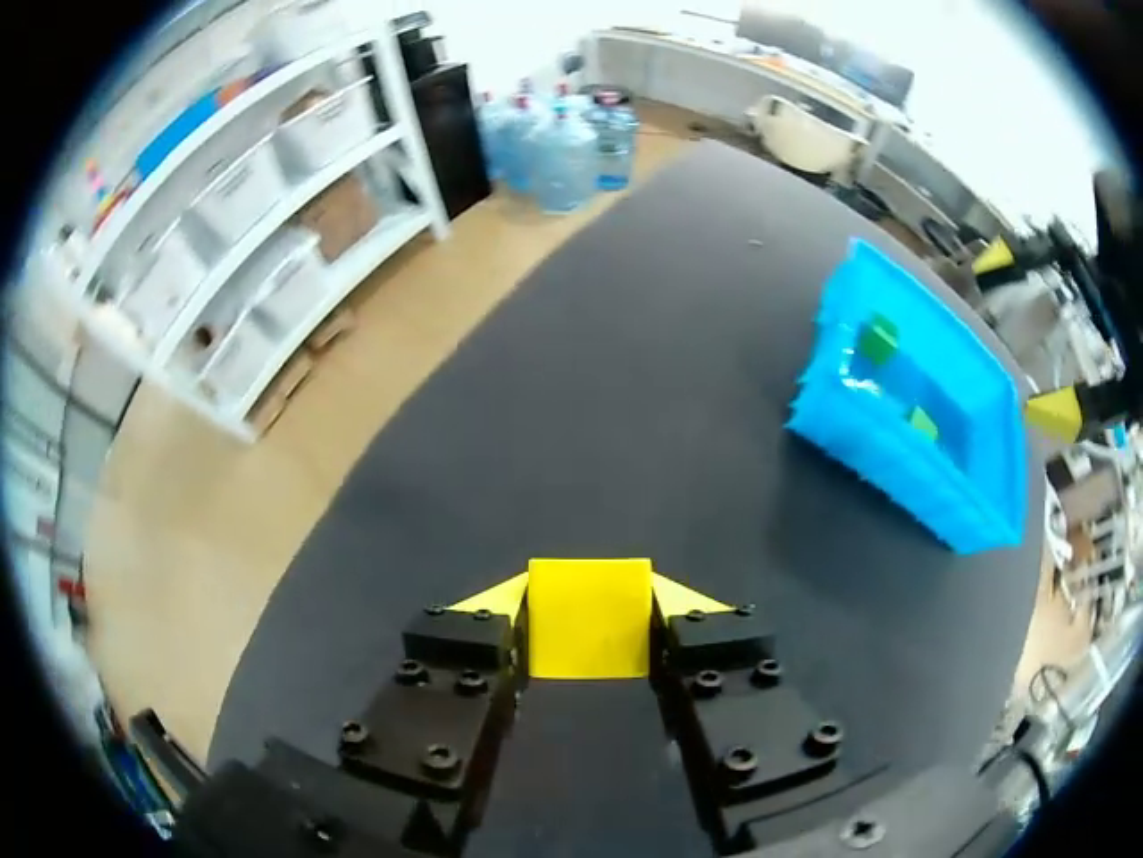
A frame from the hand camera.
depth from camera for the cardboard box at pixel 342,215 93.0 cm
